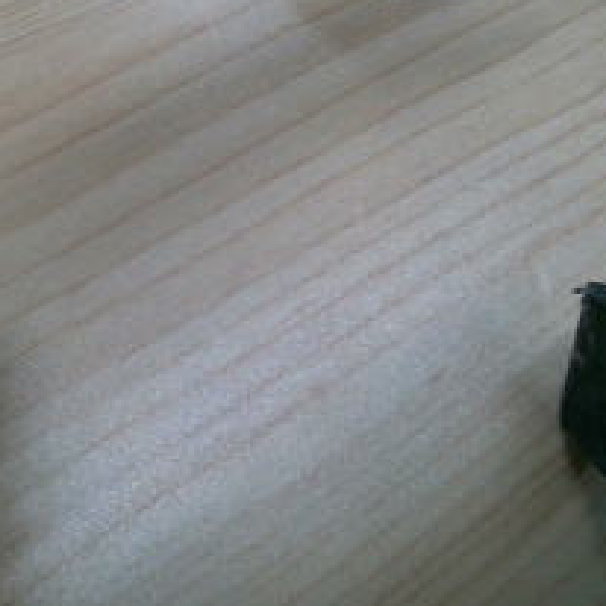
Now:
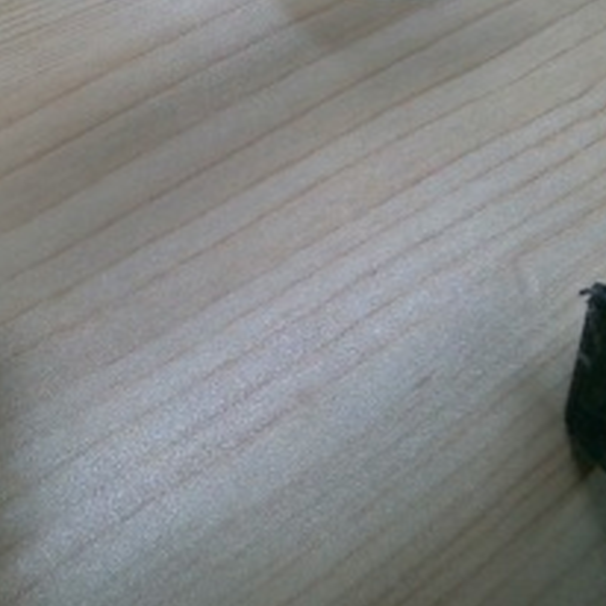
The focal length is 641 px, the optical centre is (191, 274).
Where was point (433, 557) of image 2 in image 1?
[445, 551]
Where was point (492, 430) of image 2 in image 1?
[504, 426]
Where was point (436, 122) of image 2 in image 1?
[448, 121]
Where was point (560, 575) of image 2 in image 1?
[571, 569]
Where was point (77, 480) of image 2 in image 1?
[92, 472]
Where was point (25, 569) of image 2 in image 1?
[40, 558]
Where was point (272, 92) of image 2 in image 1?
[285, 90]
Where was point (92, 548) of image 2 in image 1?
[107, 539]
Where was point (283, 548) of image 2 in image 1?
[296, 540]
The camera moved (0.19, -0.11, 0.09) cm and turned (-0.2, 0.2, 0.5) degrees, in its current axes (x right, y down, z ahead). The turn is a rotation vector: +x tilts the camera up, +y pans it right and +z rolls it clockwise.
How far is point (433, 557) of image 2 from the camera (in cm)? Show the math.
Same point in image 1: (445, 551)
Lens distortion: small
With the camera's turn undone = (445, 551) rotated by (0.2, -0.2, -0.5) degrees = (444, 546)
Parallax in x = 444 - 433 = 11 px
Pixels from centre = 444 - 191 = 253 px
Depth = (focal length * move right - pixels from centre * move ahead) / parallax = (641 * 0.19 - 253 * 0.09) / 11 = (121.79 - 22.77) / 11 = 99.02 / 11 = 9.0 cm
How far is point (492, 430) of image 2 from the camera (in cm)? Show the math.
Same point in image 1: (504, 426)
Lens distortion: small
With the camera's turn undone = (504, 426) rotated by (0.2, -0.2, -0.5) degrees = (502, 421)
Parallax in x = 502 - 492 = 10 px
Pixels from centre = 502 - 191 = 311 px
Depth = (focal length * move right - pixels from centre * move ahead) / parallax = (641 * 0.19 - 311 * 0.09) / 10 = (121.79 - 27.99) / 10 = 93.8 / 10 = 9.4 cm
